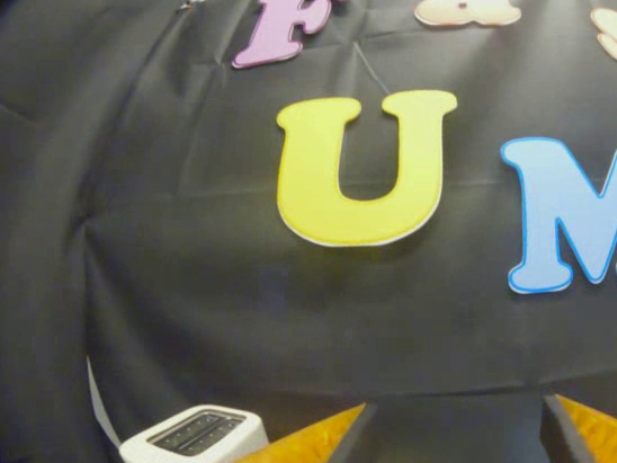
Tell me how far into the scene the spot at pixel (577, 236) sits, measured from the camera. (Unit: millimetres) Roughly is fine. Just the number.

492

What's the camera's distance to the spot at pixel (597, 199), in millimetres? Roughly is fine. Just the number.

492

What distance separates the spot at pixel (393, 375) from the camera, in millimetres? Roughly is fine. Just the number.

551

the spot at pixel (248, 421) further from lens than the spot at pixel (187, 152)
Yes or no?

No.

